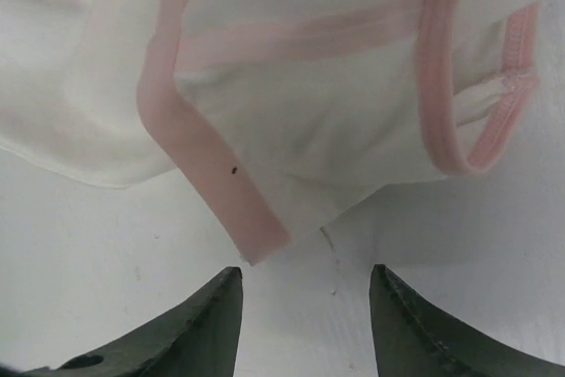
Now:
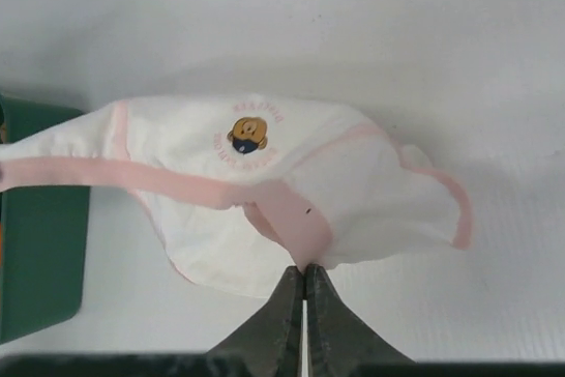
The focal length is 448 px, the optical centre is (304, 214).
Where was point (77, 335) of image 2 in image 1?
out of view
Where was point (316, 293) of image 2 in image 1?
on the gripper
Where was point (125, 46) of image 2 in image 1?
out of view
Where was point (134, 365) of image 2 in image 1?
on the gripper
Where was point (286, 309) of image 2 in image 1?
on the gripper
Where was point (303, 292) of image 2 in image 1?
on the gripper
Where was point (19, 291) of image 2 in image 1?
out of view
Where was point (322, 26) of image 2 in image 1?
out of view
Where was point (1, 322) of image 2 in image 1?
out of view
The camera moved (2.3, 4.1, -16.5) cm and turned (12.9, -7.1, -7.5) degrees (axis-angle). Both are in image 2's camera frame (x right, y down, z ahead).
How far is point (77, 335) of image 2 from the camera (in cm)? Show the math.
In image 1: out of view, so can't triangulate
Estimated depth ≈ 47.1 cm
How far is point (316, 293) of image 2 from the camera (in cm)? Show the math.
In image 1: it moves with the camera, so can't triangulate
Estimated depth ≈ 11.2 cm
